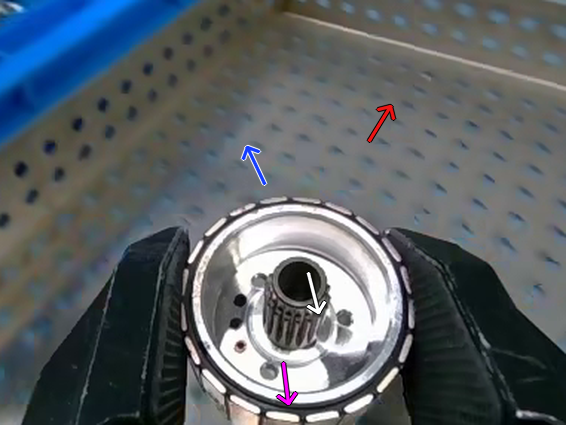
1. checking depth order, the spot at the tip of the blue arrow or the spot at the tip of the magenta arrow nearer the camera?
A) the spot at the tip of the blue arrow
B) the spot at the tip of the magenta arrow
B)
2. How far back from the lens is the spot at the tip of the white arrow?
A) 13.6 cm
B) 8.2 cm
B)
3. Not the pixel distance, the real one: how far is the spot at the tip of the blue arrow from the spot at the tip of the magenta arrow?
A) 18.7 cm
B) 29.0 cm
A)
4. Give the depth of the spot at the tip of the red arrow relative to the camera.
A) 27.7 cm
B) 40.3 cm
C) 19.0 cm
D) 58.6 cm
A)
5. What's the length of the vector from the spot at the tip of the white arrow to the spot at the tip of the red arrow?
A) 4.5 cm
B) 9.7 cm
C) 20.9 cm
C)
